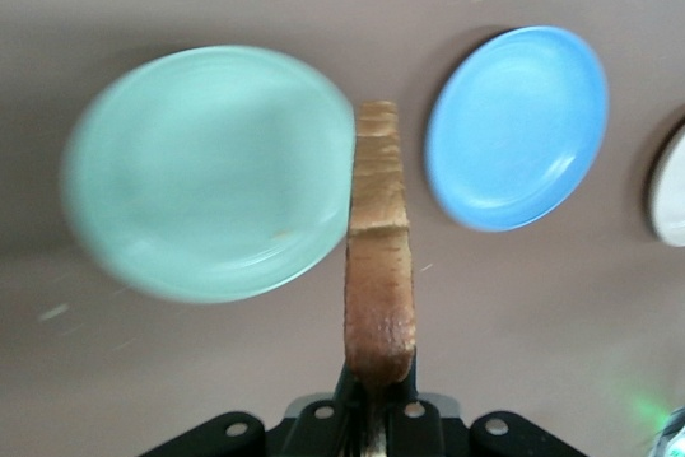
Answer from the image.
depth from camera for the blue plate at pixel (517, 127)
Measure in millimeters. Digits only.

473

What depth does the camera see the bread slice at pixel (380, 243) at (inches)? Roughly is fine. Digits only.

5

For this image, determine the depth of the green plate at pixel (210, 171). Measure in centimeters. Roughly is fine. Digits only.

37

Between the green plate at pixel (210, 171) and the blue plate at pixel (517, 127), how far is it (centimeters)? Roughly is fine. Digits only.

28

